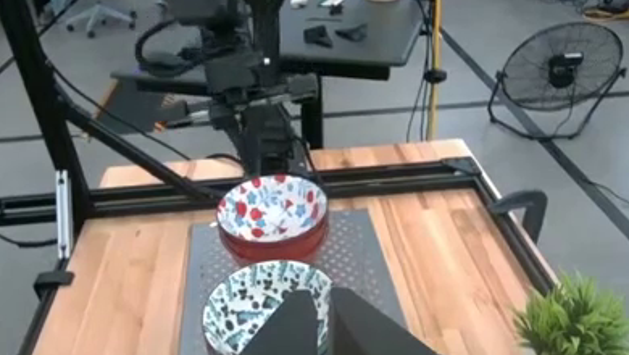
- what is distance between the surface at (529, 133) and the surface at (355, 45)
No need to be exact.
- Approx. 198 cm.
- Looking from the camera, how much further away is the surface at (133, 107) than the surface at (352, 168)? No need to be exact.
- Approx. 225 cm.
- Let me know whether the surface at (13, 171) is farther from the camera than 600 cm.
- No.
- Report the depth value at the surface at (91, 94). No need to be exact.
- Approx. 343 cm.
- Who's closer to the camera, the surface at (529, 133) or the surface at (355, 45)?
- The surface at (355, 45).
- Give the depth of the surface at (604, 66) relative to the camera. No need to be exact.
- Approx. 278 cm.
